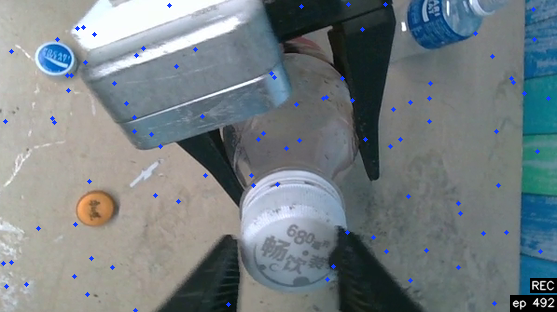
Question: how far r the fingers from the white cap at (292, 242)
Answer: 0.4 centimetres

